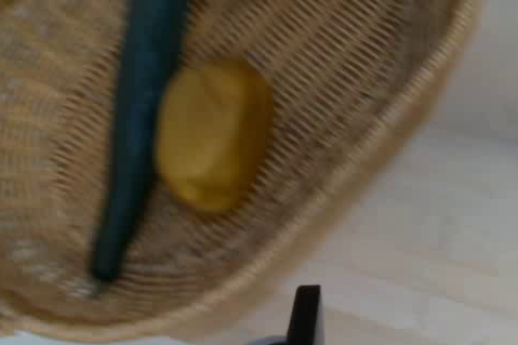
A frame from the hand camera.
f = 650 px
Give me the range from the camera to the wicker basket at (356, 36). Report lengths in cm. Answer in a sentence.

Seen from the camera, the wicker basket at (356, 36) lies at a depth of 41.0 centimeters.

What's the physical length of the yellow-brown potato at (216, 111)? Report lengths in cm. Answer in a sentence.

In the real world, the longest dimension of the yellow-brown potato at (216, 111) is about 8.6 centimeters.

How wide is the yellow-brown potato at (216, 111), for grasping purposes? Report lengths in cm. Answer in a sentence.

The physical width of the yellow-brown potato at (216, 111) comes out to 6.1 centimeters.

